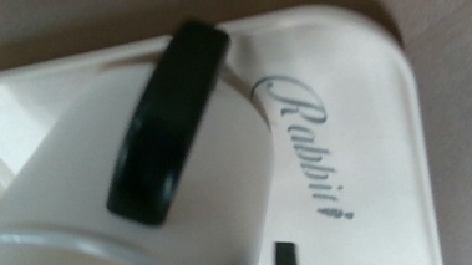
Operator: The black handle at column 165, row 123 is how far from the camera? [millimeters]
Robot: The black handle at column 165, row 123 sits about 115 millimeters away.
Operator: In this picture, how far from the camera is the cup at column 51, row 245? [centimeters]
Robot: 11.4 centimeters or so.
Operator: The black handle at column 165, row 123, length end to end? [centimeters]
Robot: Best guess, 5.6 centimeters.
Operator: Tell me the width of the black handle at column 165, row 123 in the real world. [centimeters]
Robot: About 1.5 centimeters.
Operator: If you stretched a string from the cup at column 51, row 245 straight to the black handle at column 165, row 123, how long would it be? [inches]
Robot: About 1.6 inches, straight-line.
